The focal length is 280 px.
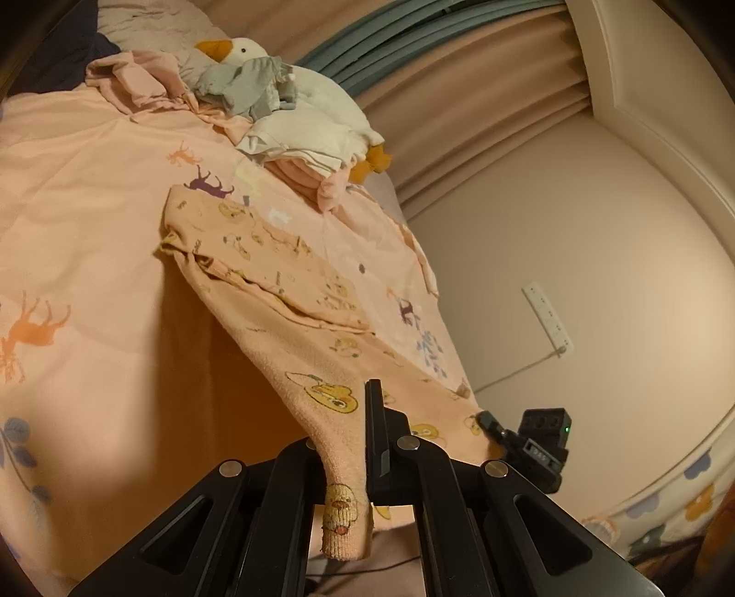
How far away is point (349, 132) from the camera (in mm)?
639

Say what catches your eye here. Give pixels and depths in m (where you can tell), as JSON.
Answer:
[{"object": "peach quilt", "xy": [92, 193]}, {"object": "wall socket", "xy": [546, 317], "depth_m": 1.205}, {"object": "goose plush", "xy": [330, 101], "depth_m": 0.737}]

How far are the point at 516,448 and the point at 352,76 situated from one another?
1511 mm

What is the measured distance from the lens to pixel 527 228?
1.380 m

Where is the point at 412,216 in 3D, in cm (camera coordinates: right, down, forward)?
(31.7, -68.3, 186.7)

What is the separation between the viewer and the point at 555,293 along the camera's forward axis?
3.963ft

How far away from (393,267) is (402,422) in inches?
32.12

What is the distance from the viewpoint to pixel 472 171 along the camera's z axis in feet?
5.382

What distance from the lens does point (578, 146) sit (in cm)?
125.8

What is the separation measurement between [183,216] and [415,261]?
2.796 ft

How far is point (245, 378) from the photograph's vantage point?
10.23 inches

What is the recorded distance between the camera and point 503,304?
1356mm

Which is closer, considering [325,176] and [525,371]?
[325,176]

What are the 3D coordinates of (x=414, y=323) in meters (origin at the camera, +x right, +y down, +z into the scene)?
(0.139, 0.022, 0.815)

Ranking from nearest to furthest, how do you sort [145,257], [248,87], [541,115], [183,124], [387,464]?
[387,464] < [145,257] < [183,124] < [248,87] < [541,115]

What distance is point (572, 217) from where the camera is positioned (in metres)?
1.227

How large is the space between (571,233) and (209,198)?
164.0cm

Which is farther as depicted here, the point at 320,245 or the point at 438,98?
the point at 438,98
